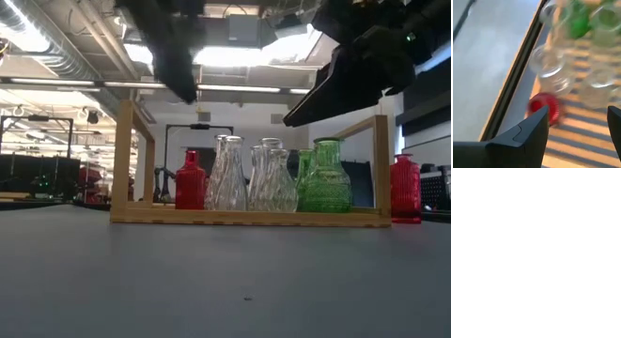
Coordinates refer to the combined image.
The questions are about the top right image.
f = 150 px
[request] What's the distance from my viewpoint to the spot at (560, 63)? Tell me briefly.
[reply] That's 34.7 cm.
[request] Range to the spot at (560, 83)? Tell me briefly.
[reply] About 33.5 cm.
[request] Which is farther from the spot the photo was taken from, the red vase seen at (552, 104) or the spot at (577, 58)? Tell me briefly.
[reply] The farther one is the spot at (577, 58).
[request] Depth to the spot at (527, 138), please. Tell me briefly.
[reply] About 6.3 cm from the camera.
[request] From where the camera stands, is the spot at (478, 52) or the spot at (580, 157) closer? Tell me briefly.
[reply] The spot at (580, 157) is closer.
[request] Is the spot at (560, 125) at less than 14 cm from the camera?
[reply] no
[request] Roughly how far is the spot at (478, 52) from the red vase seen at (552, 104) in the actual scene? Tell me briefly.
[reply] About 112.1 cm, straight-line.
